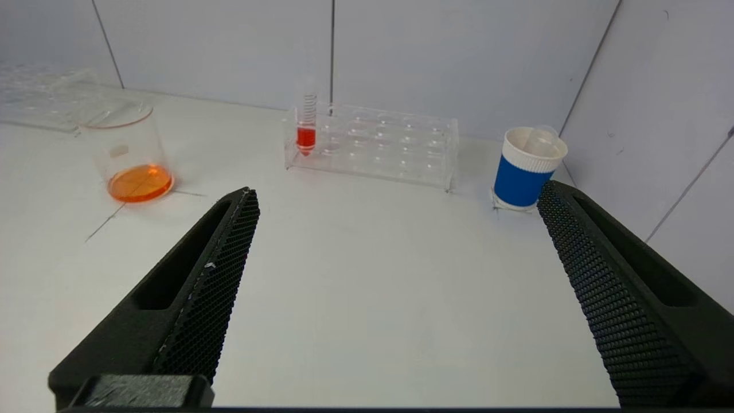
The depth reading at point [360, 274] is 39.8 cm.
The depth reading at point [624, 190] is 44.4 cm.
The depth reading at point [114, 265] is 38.1 cm.
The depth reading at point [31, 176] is 47.5 cm.
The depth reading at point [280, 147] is 57.8 cm.
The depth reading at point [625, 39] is 48.4 cm.
